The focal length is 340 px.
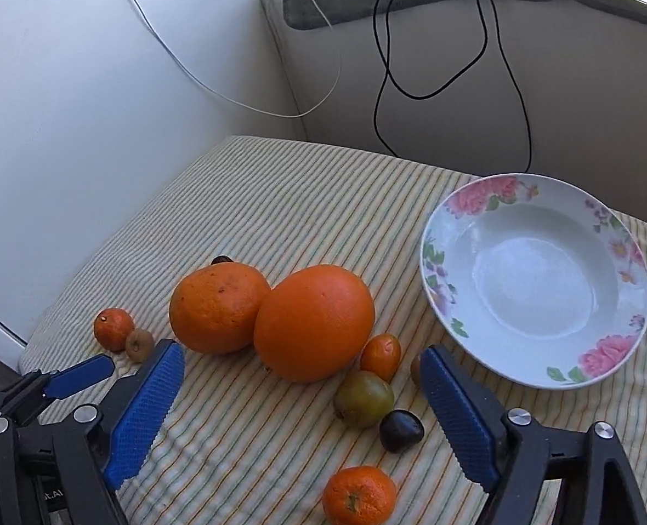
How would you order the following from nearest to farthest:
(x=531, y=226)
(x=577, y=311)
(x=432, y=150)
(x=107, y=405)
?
(x=107, y=405)
(x=577, y=311)
(x=531, y=226)
(x=432, y=150)

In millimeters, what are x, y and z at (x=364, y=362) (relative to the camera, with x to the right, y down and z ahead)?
(24, 58, 189)

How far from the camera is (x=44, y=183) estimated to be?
0.931 ft

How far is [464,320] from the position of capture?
0.18 meters

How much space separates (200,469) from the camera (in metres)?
0.17

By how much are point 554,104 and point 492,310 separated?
33.9cm

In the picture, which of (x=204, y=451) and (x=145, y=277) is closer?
(x=204, y=451)

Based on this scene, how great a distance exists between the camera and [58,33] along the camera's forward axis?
0.23m

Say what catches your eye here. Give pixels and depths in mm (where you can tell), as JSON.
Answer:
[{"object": "green fruit", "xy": [363, 396], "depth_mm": 166}, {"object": "empty flowered plate", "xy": [614, 353]}, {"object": "white cabinet wall", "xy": [22, 101]}, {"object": "kumquat", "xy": [381, 356], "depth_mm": 187}, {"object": "small mandarin", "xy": [358, 497], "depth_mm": 127}, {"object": "dark plum", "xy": [400, 430], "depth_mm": 155}]

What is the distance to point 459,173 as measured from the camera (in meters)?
0.30

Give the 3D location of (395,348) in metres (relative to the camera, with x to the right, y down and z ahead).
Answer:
(0.042, 0.050, 0.191)

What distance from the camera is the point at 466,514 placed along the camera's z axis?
12.8 cm

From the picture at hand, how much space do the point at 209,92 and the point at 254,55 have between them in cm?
11.5

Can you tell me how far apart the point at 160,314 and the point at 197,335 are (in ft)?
0.30

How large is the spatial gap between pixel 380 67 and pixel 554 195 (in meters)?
0.34

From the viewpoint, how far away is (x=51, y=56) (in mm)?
232

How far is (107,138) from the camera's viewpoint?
1.104 ft

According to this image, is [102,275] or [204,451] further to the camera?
[102,275]
